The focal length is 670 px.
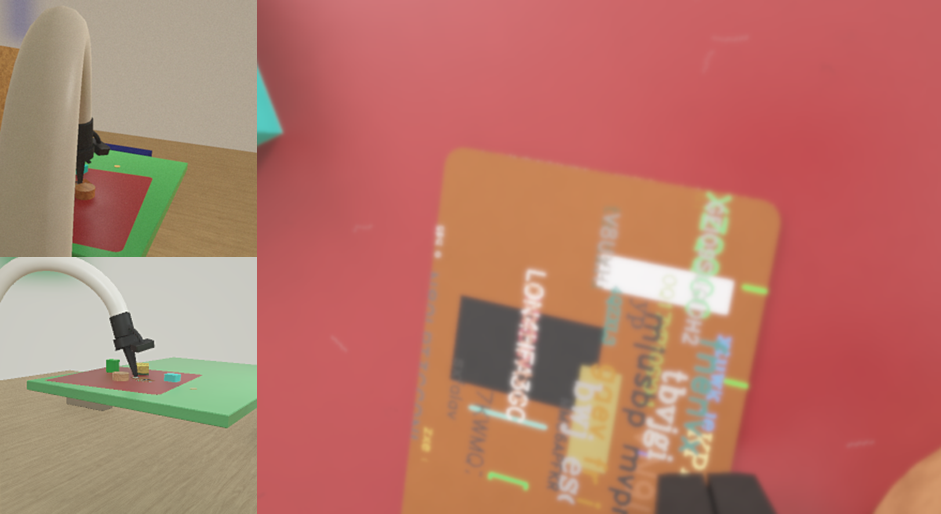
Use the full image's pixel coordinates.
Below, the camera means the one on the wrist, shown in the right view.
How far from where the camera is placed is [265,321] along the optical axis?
0.405 feet

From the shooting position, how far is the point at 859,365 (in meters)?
0.099

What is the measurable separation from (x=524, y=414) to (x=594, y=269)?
0.090ft

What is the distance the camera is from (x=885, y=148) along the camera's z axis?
0.094m

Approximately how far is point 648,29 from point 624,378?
0.054 m

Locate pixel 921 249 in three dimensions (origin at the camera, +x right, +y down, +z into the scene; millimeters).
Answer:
(45, -1, 94)

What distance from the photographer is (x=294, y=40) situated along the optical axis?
114 millimetres

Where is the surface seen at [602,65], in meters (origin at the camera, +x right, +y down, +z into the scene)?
(0.000, -0.029, 0.102)

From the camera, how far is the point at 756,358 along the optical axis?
10.2cm

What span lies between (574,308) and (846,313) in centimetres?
4.1

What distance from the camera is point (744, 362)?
0.335 ft

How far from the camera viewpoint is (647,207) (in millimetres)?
102

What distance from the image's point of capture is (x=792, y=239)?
3.88 inches

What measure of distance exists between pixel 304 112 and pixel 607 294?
0.202ft
